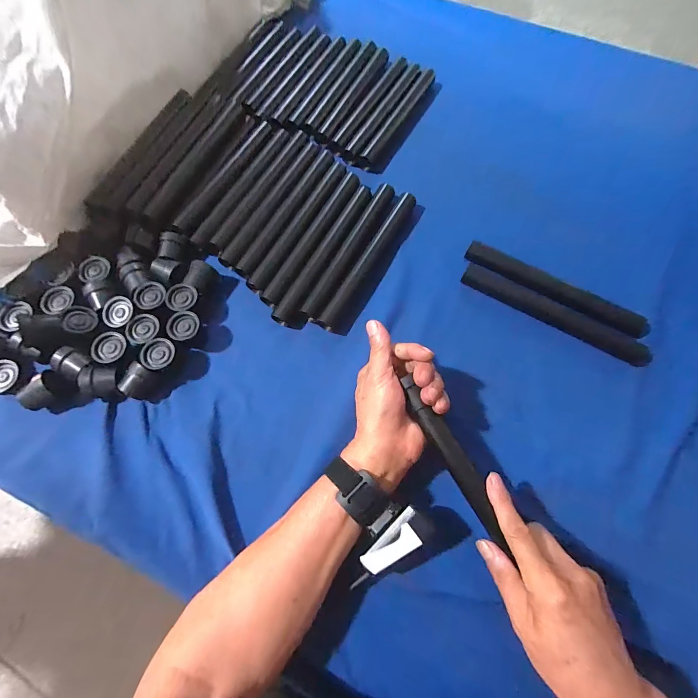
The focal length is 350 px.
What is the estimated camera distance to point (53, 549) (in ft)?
3.242

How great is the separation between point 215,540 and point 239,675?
109 mm

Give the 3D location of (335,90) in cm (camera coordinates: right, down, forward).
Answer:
(-2.2, -41.6, 55.9)

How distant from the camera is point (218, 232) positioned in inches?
17.80

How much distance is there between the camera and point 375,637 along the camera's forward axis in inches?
12.66

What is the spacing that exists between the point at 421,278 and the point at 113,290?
0.380 metres

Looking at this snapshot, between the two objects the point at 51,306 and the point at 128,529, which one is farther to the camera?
the point at 51,306

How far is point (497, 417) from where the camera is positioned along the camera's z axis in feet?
1.267

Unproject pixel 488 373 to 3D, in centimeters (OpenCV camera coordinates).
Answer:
(16.3, 2.8, 40.5)

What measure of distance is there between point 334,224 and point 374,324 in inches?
7.26

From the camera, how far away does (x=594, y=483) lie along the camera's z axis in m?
0.364

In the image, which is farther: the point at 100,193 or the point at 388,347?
the point at 100,193

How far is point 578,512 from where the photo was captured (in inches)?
14.11

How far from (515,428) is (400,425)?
15.1cm

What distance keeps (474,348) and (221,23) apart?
0.639m

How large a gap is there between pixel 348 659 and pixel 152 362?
345 millimetres

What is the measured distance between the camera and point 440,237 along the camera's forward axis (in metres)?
0.485

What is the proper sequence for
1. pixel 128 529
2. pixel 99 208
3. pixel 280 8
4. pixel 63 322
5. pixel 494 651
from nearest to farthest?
pixel 494 651, pixel 128 529, pixel 63 322, pixel 99 208, pixel 280 8

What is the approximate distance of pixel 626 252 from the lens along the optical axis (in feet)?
1.590

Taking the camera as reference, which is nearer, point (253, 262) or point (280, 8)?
point (253, 262)

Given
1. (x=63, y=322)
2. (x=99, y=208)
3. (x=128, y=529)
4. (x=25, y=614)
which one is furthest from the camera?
(x=25, y=614)

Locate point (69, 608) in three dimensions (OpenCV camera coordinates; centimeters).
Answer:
(-76.0, 70.5, 94.4)

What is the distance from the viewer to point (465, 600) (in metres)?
0.330
